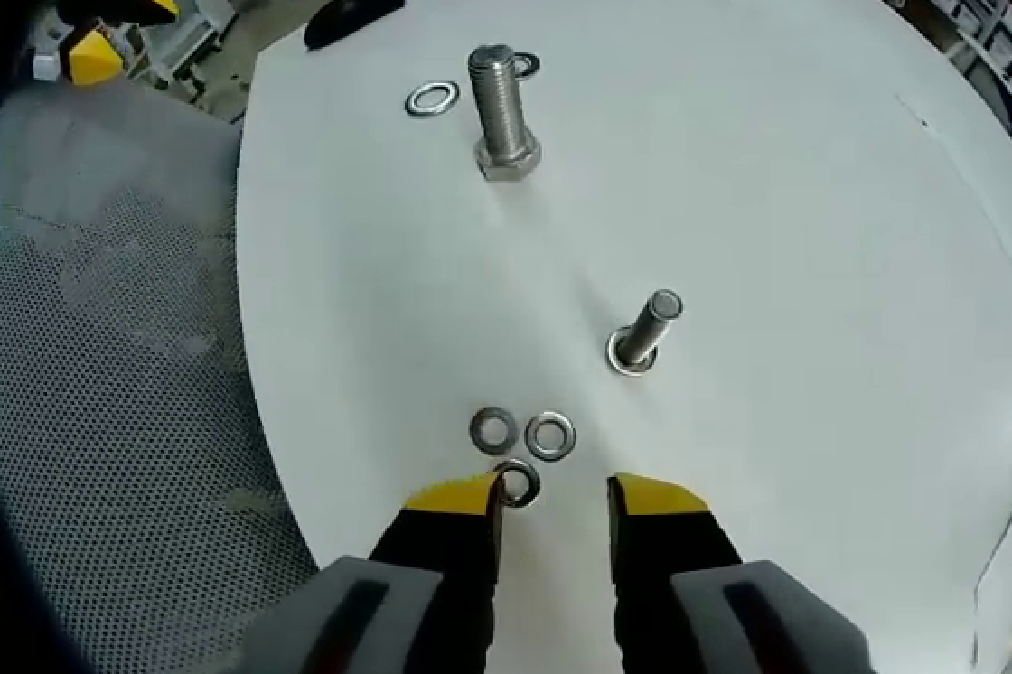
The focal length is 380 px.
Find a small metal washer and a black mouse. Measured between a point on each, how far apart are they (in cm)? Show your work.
Small metal washer: at (548, 420), depth ≈ 14.3 cm
Black mouse: at (344, 15), depth ≈ 25.2 cm
Gap in the image plane ≈ 38.6 cm
Depth gap = 25.2 − 14.3 = 10.9 cm
Distance = √(gap in the image plane² + depth gap²) = √(38.6² + 10.9²) = 40.1 cm
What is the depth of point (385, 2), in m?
0.262
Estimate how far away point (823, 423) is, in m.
0.133
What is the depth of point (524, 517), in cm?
13.1
